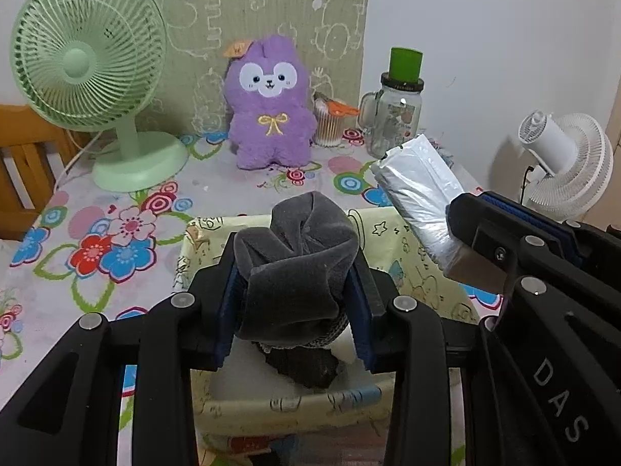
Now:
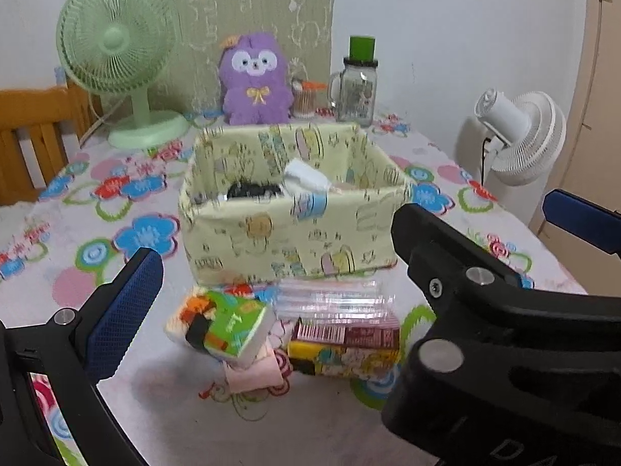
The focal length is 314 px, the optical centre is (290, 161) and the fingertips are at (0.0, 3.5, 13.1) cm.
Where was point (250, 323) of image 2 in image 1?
out of view
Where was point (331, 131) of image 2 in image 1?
[377, 217]
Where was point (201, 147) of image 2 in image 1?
[193, 248]
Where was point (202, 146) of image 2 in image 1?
[193, 248]
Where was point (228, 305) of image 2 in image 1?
out of view
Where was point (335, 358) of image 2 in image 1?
out of view
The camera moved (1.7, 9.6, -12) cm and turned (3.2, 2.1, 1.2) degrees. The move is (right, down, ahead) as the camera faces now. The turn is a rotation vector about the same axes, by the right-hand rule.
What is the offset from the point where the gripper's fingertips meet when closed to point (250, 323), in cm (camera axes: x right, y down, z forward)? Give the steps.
In image 1: out of view, so can't triangulate
Estimated depth ≈ 19.9 cm
Right of the camera ≈ -2.8 cm
Down from the camera ≈ 11.4 cm
From the fingertips = (right, down, depth) - fingertips = (-2.8, 11.4, 19.9) - (0.0, 3.5, 13.1) = (-2.8, 7.9, 6.8) cm
Between the fingers? no
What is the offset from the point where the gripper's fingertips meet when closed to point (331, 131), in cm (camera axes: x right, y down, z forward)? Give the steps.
In image 1: (377, 217)
Lens distortion: small
Without the rotation = (377, 217) rotated by (-3.2, -2.1, -1.2) degrees = (367, 233)
Shift in y = 233 - 131 = 102 px
Pixels from centre = 233 - 161 = 72 px
Depth = (focal length · move down - pixels from centre · move ahead) / shift = (314 · 9.6 - 72 · (-12)) / 102 = (3014.4 - (-864)) / 102 = 3878.4 / 102 = 38.0 cm
Right of the camera ≈ 5.1 cm
Down from the camera ≈ -3.6 cm
From the fingertips = (right, down, depth) - fingertips = (5.1, -3.6, 38.0) - (0.0, 3.5, 13.1) = (5.1, -7.1, 24.9) cm
Between the fingers? no
